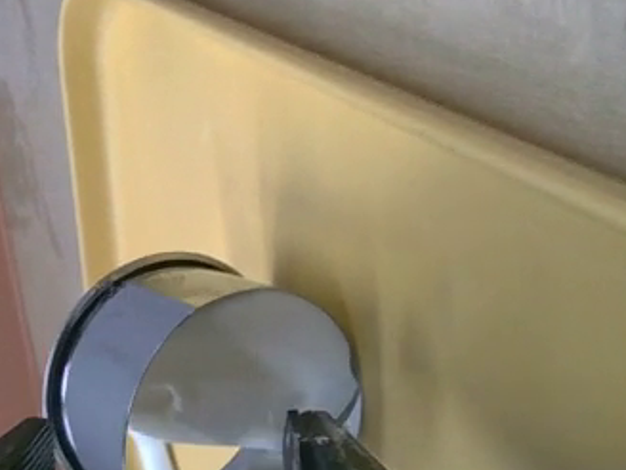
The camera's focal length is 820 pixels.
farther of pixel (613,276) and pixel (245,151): pixel (245,151)
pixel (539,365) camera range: 127 millimetres
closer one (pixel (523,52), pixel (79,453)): pixel (523,52)
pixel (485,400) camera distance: 139 millimetres
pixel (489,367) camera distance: 136 millimetres
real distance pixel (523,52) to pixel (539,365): 46 millimetres
